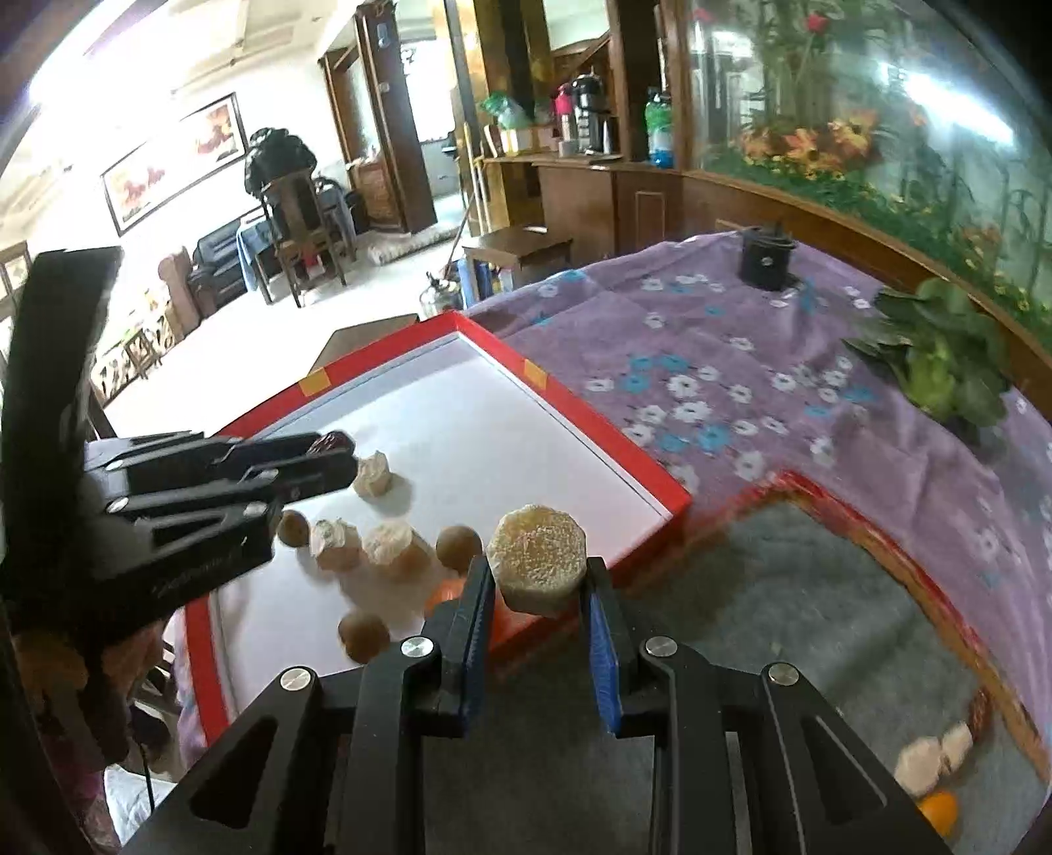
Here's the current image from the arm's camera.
the pale octagonal cake, width
[centimeters] Digits only. 2.8
Say the depth of the pale octagonal cake. [centimeters] Digits only. 10.7
